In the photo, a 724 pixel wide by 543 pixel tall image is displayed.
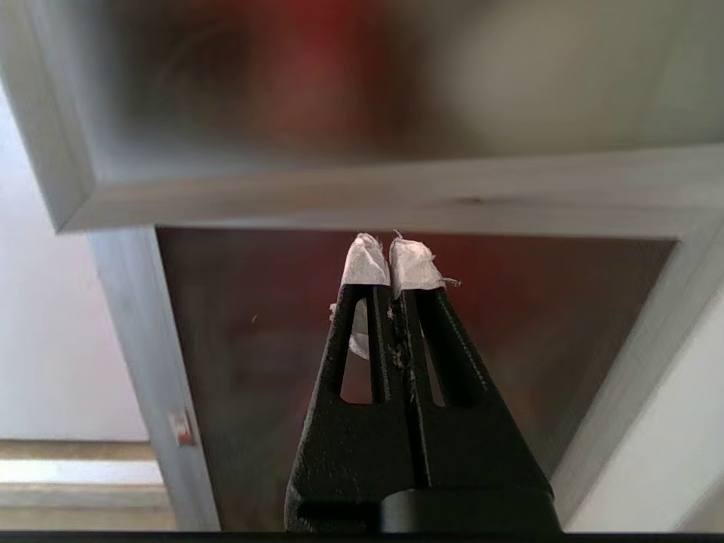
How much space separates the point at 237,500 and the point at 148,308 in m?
0.425

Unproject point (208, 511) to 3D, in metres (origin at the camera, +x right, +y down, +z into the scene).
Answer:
(-0.256, 0.401, 0.793)

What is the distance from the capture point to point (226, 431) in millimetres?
674

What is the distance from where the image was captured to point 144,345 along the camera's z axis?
561 millimetres

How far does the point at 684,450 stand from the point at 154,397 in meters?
0.668

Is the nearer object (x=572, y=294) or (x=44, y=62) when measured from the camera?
(x=44, y=62)

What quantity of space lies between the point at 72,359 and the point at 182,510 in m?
0.347

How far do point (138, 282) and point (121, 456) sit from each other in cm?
71.2

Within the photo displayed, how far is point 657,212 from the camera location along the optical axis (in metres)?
0.478

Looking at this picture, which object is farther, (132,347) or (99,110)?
(132,347)

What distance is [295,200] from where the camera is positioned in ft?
1.193

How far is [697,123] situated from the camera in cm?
42.4

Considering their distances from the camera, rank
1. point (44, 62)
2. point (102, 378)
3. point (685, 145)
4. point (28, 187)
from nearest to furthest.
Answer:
point (44, 62) < point (685, 145) < point (28, 187) < point (102, 378)

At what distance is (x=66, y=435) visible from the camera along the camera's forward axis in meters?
1.017

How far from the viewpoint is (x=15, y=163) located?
0.641 metres

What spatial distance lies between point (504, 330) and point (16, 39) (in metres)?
0.520

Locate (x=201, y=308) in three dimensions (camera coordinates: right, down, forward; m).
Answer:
(-0.179, 0.042, 0.535)

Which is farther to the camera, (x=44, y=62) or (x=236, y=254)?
(x=236, y=254)

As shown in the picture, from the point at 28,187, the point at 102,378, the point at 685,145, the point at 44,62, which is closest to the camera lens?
the point at 44,62

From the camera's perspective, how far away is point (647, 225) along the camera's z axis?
487 millimetres

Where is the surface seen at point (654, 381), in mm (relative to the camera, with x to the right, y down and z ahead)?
(382, 144, 638)

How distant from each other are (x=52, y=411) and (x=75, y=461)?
0.444ft

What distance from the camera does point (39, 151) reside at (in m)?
0.292
